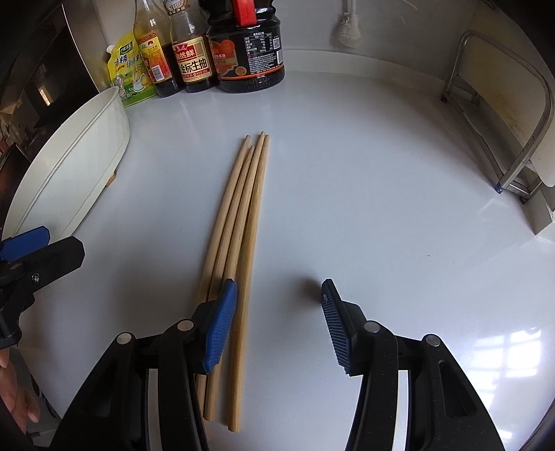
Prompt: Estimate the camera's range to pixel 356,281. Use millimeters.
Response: 126

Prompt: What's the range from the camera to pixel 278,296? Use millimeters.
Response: 127

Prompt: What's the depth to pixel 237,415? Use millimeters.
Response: 91

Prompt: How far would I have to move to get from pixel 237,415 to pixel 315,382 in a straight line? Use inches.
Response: 2

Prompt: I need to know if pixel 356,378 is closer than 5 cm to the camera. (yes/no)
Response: no

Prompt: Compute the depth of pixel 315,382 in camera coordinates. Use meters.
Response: 0.10

